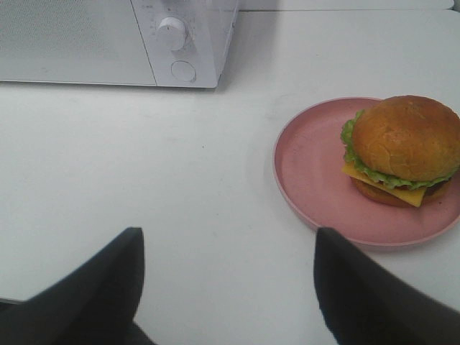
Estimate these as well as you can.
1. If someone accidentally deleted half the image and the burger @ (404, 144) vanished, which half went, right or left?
Right
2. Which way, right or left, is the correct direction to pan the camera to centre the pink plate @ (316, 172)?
Right
